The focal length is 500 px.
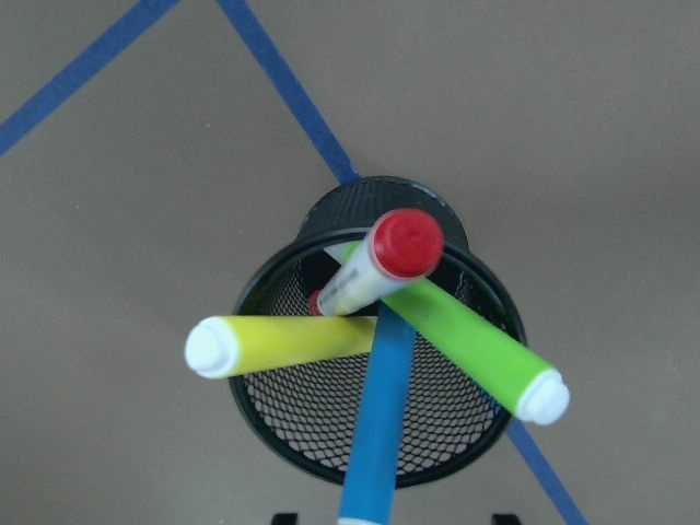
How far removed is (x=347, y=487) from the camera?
5.99 inches

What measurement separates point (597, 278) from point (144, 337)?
0.23 metres

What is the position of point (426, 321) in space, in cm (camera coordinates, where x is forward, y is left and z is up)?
(15.6, -2.3, -1.9)

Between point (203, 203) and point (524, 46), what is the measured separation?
0.15 metres

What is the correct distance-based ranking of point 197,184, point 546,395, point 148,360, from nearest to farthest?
point 546,395 → point 197,184 → point 148,360

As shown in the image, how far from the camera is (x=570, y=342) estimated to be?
0.808 ft

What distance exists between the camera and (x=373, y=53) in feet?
0.69

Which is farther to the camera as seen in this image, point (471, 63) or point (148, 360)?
point (148, 360)

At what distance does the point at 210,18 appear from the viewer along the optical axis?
0.21 metres

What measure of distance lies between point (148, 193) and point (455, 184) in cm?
14.3

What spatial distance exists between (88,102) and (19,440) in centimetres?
20.4

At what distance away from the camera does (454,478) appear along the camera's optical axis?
27.8cm

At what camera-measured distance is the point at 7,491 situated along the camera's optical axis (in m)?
0.31

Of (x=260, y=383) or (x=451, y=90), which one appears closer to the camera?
(x=260, y=383)

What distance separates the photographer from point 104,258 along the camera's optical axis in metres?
0.25

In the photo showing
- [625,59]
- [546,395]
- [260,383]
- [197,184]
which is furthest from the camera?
[197,184]

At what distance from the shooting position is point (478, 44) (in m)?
0.21

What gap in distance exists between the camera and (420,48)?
0.21 m

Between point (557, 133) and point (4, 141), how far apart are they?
0.821 feet

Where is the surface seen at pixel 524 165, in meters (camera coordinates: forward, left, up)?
(0.221, -0.076, 0.042)

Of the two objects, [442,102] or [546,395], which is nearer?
[546,395]

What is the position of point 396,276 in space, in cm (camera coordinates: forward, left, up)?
(10.7, -1.0, -0.3)

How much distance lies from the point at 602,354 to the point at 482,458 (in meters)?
0.08
